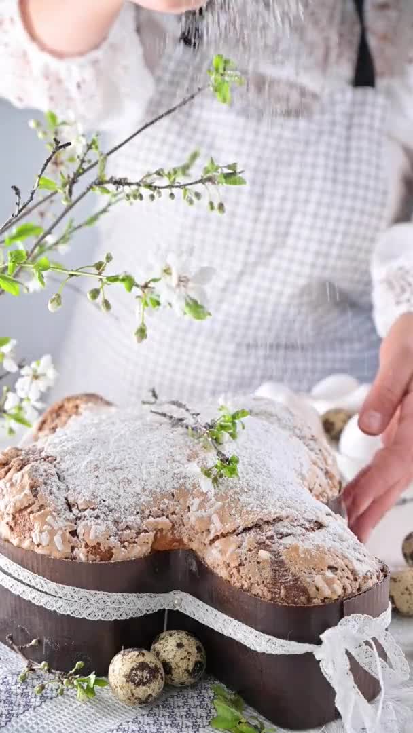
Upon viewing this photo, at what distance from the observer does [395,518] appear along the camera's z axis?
855mm

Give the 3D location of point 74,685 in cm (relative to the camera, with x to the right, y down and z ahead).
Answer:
(-10, 23, 56)

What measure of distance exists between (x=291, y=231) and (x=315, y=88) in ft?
0.76

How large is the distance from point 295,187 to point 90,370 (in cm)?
51

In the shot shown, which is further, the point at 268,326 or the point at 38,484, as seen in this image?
the point at 268,326

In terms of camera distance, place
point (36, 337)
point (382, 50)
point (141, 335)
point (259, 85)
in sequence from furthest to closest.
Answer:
point (36, 337) → point (382, 50) → point (259, 85) → point (141, 335)

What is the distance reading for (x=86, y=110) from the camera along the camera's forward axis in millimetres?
1213

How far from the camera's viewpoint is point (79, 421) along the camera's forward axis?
2.35 ft

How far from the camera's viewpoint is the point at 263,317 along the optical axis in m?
1.34

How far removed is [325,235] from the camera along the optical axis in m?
1.29

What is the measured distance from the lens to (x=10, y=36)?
1113mm

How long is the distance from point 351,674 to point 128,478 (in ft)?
0.71

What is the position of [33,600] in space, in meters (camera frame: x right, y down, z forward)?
(-0.13, 0.18, 0.58)

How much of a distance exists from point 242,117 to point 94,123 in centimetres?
25

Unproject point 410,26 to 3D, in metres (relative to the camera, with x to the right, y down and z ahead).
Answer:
(0.33, -0.55, 1.24)

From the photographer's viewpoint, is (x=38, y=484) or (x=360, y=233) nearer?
(x=38, y=484)

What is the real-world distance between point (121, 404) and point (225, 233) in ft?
1.17

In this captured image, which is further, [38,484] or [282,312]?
[282,312]

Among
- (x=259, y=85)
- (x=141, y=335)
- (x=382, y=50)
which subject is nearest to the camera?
(x=141, y=335)

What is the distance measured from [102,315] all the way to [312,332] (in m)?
0.40

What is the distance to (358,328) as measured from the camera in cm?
138

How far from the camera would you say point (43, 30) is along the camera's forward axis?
1098mm

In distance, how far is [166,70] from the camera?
1.23m
